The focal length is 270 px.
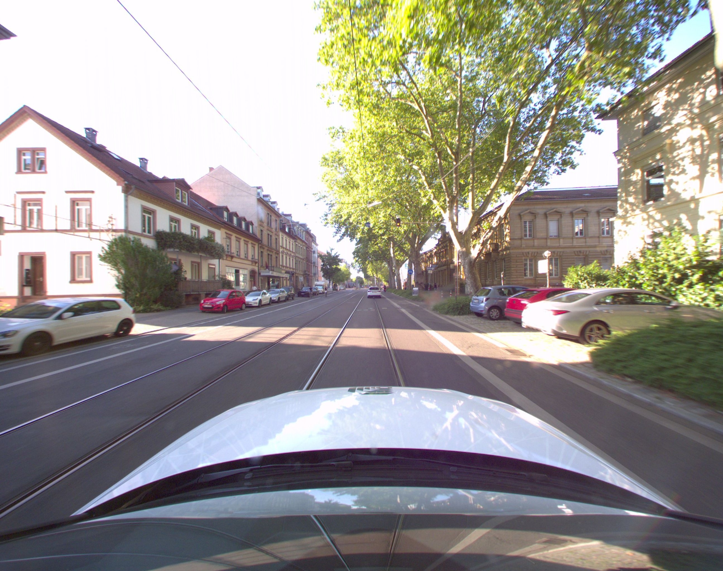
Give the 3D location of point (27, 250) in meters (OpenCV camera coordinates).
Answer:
(-21.46, -2.10, 17.13)

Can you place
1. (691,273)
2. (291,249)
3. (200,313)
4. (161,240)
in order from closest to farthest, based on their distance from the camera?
(691,273) → (200,313) → (161,240) → (291,249)

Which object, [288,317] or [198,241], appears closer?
[288,317]

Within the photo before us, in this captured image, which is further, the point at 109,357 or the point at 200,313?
the point at 200,313

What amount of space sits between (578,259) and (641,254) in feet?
63.0

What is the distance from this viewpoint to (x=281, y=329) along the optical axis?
9.63 m

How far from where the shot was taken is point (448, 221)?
15666mm

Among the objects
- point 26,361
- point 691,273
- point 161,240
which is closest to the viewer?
point 26,361

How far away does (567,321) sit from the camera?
6710mm

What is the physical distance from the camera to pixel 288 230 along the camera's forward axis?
56167 millimetres

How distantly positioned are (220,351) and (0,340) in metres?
5.69

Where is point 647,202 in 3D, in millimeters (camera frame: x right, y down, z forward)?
(16816, -4789, 16187)

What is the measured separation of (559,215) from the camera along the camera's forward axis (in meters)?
29.5

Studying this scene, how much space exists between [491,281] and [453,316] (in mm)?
24344

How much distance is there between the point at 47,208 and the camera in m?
17.2

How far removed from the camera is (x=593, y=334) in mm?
6593

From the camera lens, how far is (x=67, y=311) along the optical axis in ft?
26.9

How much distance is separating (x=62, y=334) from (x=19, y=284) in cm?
1601

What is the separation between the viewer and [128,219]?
17692mm

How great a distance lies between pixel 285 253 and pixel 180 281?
33.6 m

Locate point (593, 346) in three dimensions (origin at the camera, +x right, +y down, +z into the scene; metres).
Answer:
(4.73, 1.29, 5.64)

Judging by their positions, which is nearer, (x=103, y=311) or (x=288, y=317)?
(x=103, y=311)

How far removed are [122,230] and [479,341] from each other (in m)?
21.7
